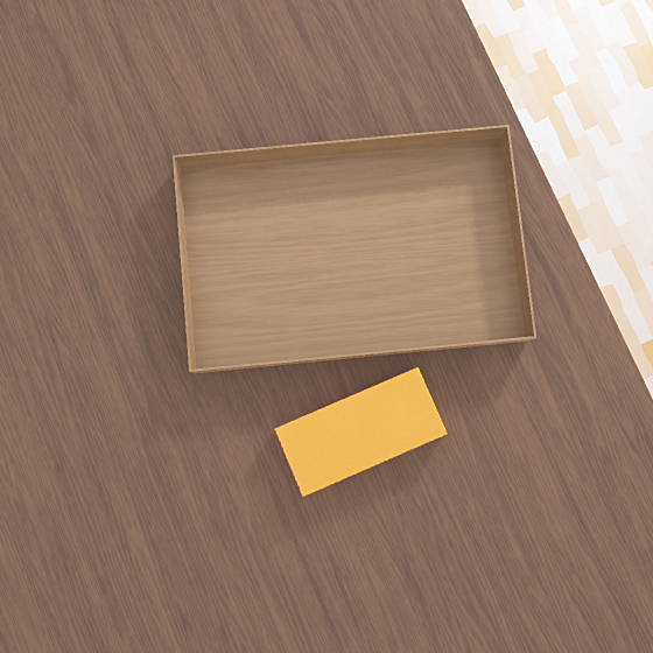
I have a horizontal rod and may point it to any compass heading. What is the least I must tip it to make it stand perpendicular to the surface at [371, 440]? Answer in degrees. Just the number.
90
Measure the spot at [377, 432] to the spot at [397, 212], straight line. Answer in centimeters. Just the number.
22.8
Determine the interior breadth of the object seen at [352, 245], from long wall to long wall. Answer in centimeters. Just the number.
21.4
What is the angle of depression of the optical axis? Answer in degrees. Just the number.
83
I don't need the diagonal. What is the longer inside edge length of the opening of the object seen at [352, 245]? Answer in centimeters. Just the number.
33.7
